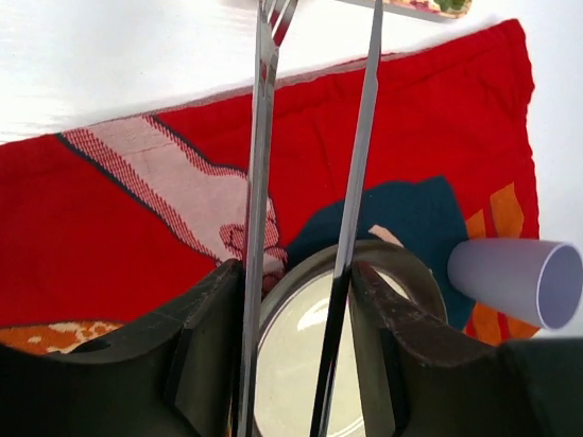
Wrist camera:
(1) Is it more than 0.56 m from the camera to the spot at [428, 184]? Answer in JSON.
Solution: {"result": false}
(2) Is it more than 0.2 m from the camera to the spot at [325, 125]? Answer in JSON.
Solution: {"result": true}
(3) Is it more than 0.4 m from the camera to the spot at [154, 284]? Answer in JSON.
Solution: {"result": false}
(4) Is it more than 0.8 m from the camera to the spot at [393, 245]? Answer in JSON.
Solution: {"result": false}
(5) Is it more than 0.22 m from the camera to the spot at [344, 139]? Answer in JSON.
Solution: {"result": true}
